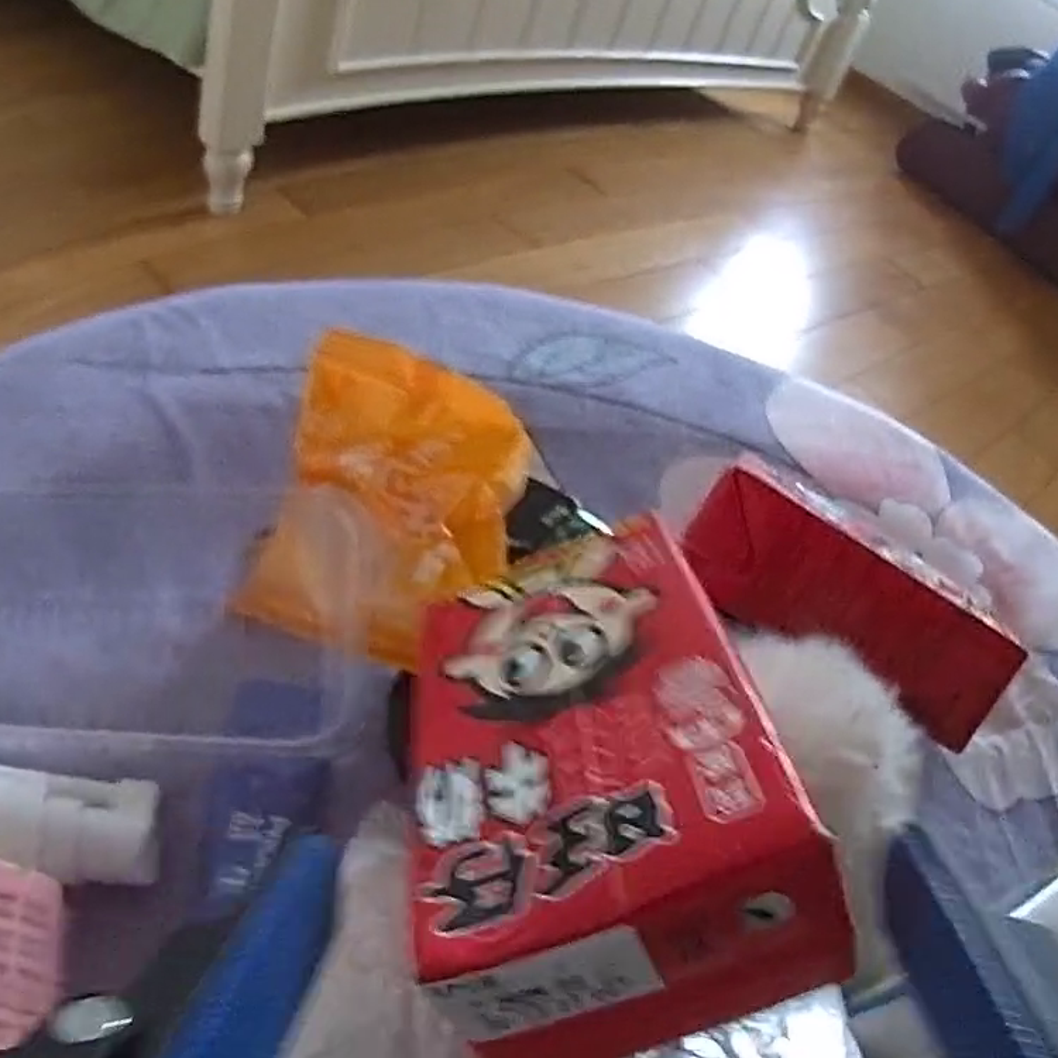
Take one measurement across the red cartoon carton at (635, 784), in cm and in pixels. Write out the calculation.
Physical span ≈ 5.1 cm
Opposite edges: (409, 866), (775, 735)
Span in the image = √((775 − 409)² + (866 − 735)²) = 389 px
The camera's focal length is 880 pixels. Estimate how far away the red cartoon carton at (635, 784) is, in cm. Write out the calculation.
Depth = focal length × physical span ÷ span in the image = 880 × 5.1 ÷ 389 = 11.5 cm
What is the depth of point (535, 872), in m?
0.103
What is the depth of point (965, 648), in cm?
20.0
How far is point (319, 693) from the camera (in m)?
0.192
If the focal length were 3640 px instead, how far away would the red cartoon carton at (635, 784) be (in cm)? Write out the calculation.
Depth = focal length × physical span ÷ span in the image = 3640 × 5.1 ÷ 389 = 47.7 cm
